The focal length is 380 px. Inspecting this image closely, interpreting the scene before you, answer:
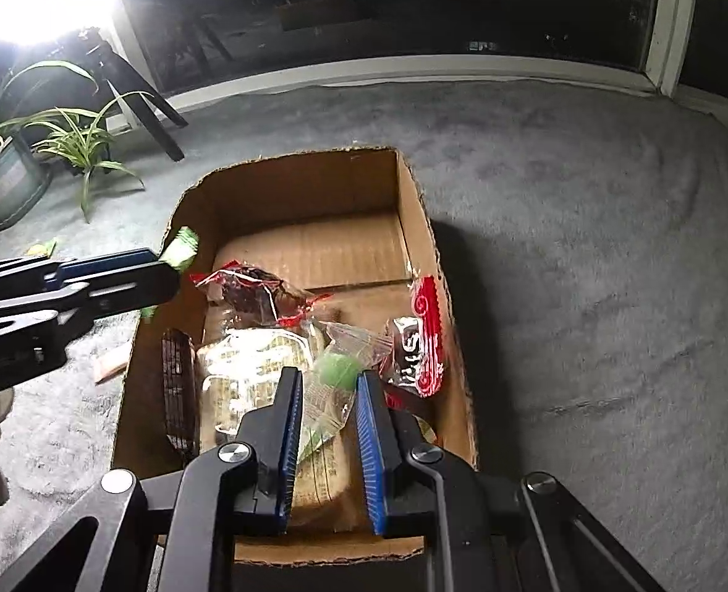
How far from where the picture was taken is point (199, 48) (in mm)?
434

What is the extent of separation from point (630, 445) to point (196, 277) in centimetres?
32.8

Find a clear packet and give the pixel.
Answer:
(255, 369)

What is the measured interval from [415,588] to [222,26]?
636 millimetres

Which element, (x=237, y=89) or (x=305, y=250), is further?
(x=237, y=89)

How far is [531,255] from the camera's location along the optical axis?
0.280 metres

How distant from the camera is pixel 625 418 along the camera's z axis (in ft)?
0.659

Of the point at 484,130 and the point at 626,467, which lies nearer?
the point at 626,467

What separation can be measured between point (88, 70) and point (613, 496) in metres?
0.614

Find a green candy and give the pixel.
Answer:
(337,372)

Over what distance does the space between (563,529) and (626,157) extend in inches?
17.69

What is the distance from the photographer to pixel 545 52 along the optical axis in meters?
0.462

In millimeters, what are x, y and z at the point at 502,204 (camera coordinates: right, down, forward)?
(124, -79, 315)

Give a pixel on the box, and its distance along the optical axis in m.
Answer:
(298,184), 0.290 m

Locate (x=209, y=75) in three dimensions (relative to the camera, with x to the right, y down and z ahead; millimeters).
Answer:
(-228, -335, 473)

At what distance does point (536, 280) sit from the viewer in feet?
0.876

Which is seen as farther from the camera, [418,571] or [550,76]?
[550,76]

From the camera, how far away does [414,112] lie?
412 millimetres

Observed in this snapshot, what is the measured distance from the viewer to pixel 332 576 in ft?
0.550

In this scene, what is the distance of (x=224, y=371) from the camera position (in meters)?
0.193
